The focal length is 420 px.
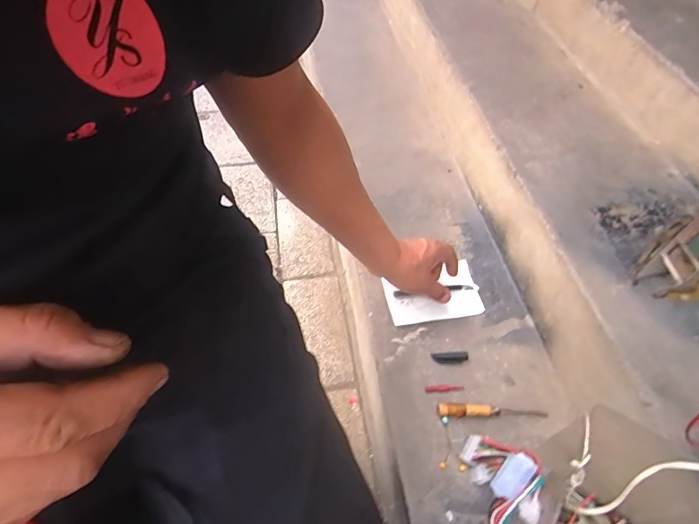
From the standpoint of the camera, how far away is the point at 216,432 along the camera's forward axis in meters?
0.259

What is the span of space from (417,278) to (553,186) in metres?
0.268

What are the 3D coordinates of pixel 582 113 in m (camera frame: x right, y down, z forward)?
(0.445, -0.283, 0.804)

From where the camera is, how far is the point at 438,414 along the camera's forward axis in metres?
0.565

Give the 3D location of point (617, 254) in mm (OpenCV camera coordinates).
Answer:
(364, -10, 571)

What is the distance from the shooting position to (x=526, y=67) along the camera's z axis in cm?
88.5

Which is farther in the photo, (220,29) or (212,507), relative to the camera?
(220,29)

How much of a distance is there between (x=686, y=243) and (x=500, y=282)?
406 mm

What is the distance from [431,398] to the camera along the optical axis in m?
0.583

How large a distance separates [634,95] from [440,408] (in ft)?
2.061

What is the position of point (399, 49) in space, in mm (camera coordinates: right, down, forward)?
(134, -565, 1117)

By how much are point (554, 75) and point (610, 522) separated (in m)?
0.786

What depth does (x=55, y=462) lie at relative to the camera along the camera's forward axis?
0.164 m

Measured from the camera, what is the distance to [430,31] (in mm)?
951

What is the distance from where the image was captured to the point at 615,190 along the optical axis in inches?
25.12

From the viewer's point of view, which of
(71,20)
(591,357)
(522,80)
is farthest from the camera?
(522,80)

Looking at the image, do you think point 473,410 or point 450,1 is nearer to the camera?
point 473,410

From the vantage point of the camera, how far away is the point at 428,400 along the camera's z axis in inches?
22.83

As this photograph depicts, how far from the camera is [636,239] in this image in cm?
57.9

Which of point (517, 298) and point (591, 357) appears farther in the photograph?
point (517, 298)

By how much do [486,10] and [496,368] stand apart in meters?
0.828

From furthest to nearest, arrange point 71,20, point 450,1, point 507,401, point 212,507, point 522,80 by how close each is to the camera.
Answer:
point 450,1, point 522,80, point 507,401, point 212,507, point 71,20

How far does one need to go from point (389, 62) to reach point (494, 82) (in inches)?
16.36
